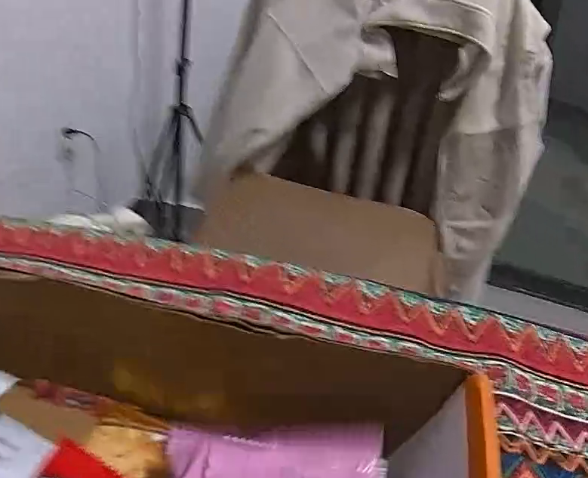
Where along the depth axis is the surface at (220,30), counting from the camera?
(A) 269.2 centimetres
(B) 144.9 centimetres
(B) 144.9 centimetres
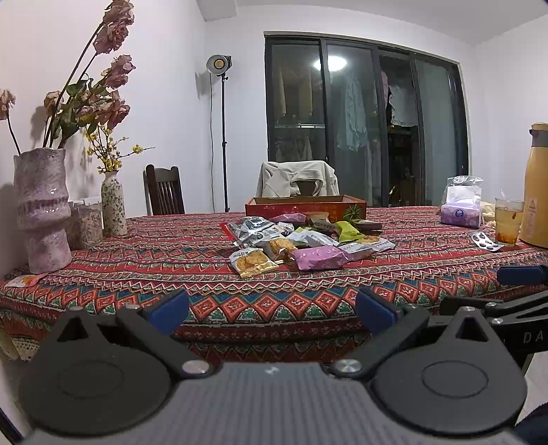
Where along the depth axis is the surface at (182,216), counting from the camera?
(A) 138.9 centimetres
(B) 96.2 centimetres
(B) 96.2 centimetres
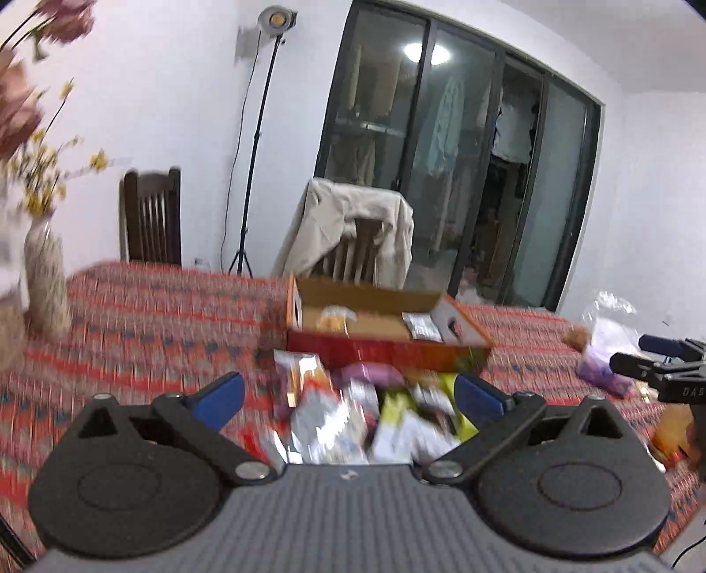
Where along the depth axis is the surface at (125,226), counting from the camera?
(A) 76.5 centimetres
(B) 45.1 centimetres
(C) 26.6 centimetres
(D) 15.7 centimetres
(A) 76.5 centimetres
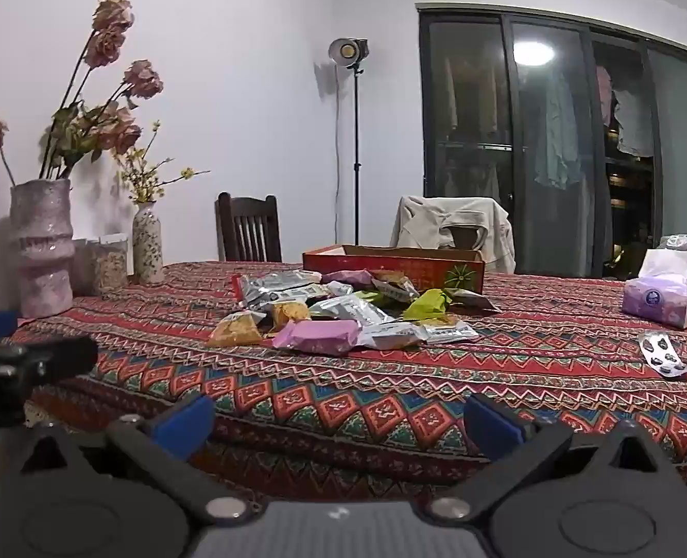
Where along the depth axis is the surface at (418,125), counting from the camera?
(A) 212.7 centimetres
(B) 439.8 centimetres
(A) 212.7 centimetres
